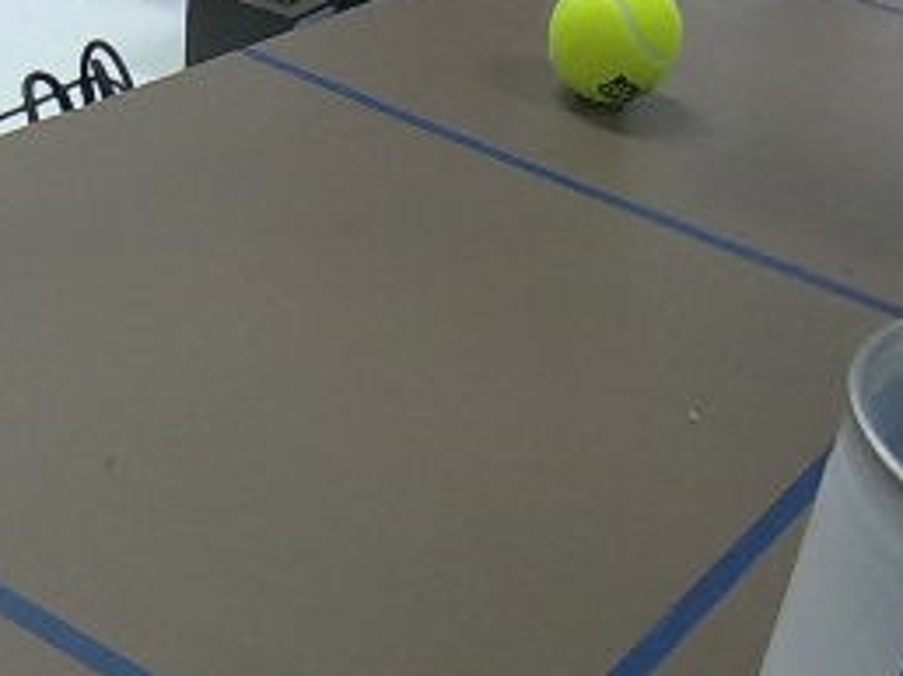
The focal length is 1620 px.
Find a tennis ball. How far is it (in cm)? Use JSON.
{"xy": [614, 26], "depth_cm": 76.4}
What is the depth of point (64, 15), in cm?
104.2
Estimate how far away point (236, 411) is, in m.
0.54
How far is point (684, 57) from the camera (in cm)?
82.8
